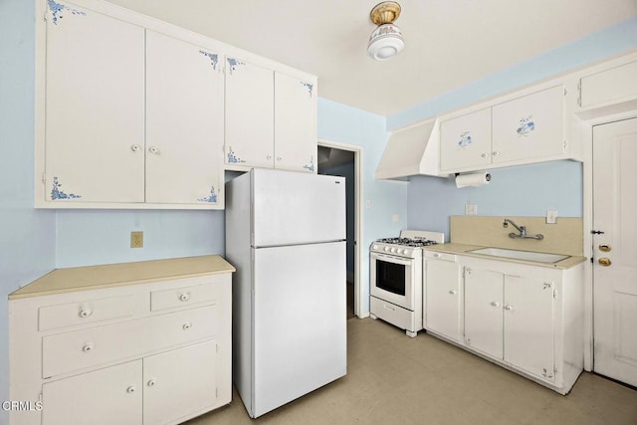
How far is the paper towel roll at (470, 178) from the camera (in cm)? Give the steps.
Endpoints: (454, 181), (491, 178)
Physical size ~ 37.5 cm
Size in the image = sqrt((491 - 454)**2 + (181 - 178)**2) = 37 px
Focal length ~ 260 px
Distance from the camera = focal length * physical size / size in the image = 260 * 37.5 / 37 = 263.5 cm
